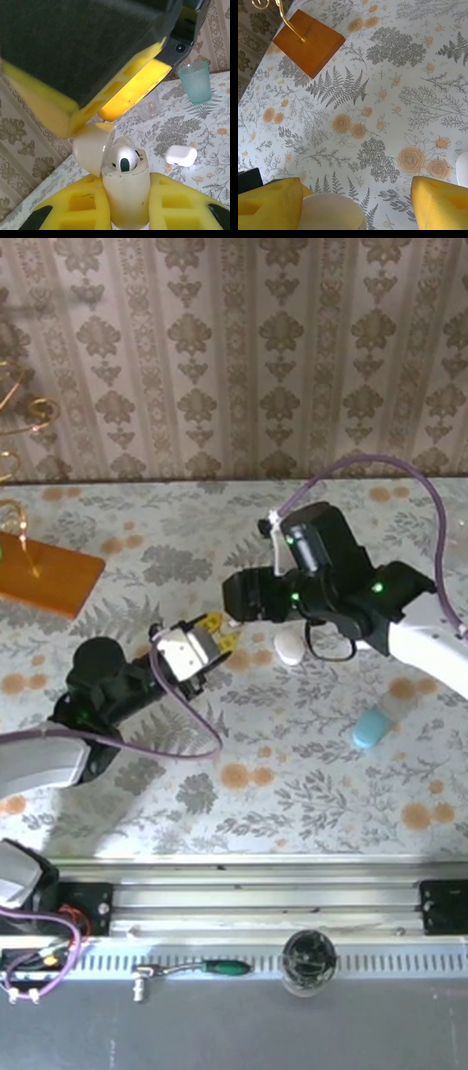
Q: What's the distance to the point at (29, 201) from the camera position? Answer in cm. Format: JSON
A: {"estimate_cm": 47.4}
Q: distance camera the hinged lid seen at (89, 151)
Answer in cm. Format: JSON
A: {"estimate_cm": 7.6}
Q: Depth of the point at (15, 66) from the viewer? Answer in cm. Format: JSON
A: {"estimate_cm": 6.5}
